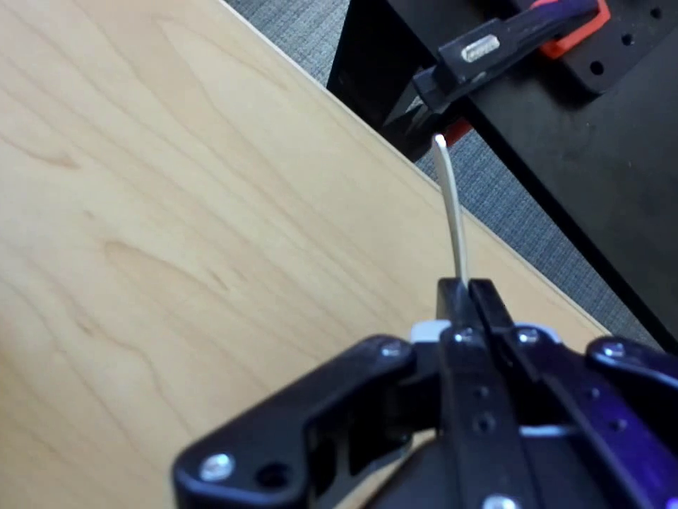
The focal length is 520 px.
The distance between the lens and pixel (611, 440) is 0.08 m.
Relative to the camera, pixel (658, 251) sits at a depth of 0.26 m.
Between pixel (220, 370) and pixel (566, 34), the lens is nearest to pixel (220, 370).
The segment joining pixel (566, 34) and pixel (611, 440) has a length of 0.21 m.
